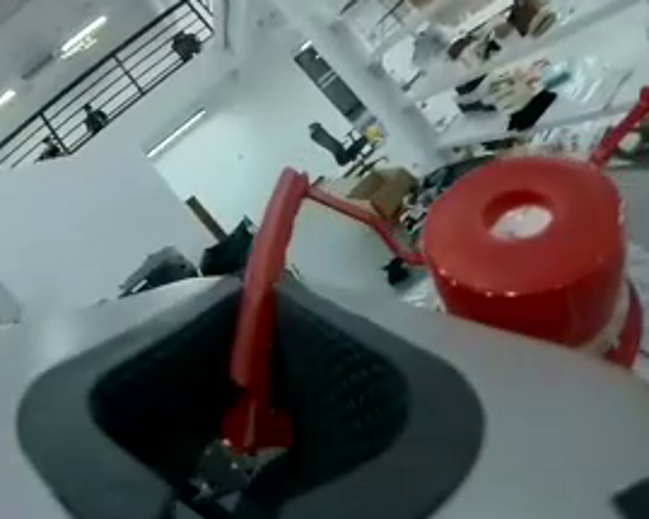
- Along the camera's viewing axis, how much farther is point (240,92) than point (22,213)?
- 10.7 feet
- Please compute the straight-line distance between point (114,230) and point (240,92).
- 13.2 feet
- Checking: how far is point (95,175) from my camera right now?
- 10.2 feet
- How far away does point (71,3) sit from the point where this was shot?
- 16.4 feet
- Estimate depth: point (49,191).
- 9.5 feet
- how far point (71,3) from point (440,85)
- 24.9 feet
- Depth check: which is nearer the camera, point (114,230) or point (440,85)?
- point (440,85)
